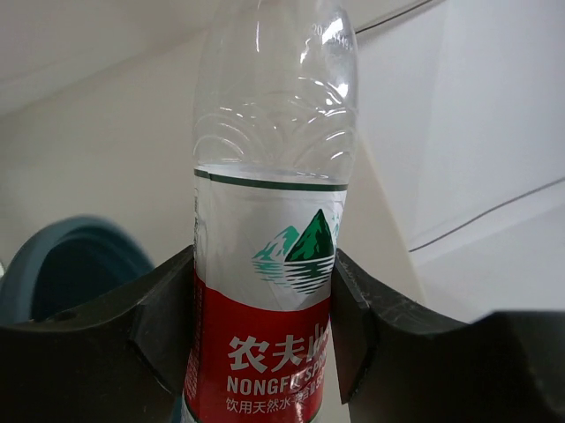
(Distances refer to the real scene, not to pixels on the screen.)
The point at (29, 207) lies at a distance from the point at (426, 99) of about 117.4 centimetres.
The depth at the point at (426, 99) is 118.0 centimetres.
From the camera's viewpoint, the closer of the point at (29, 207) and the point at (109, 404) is the point at (109, 404).
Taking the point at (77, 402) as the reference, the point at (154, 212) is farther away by 48.3 centimetres.
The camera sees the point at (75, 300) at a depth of 34.8 centimetres.
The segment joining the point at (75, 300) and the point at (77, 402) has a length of 33.4 centimetres.
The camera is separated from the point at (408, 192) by 122.5 centimetres.
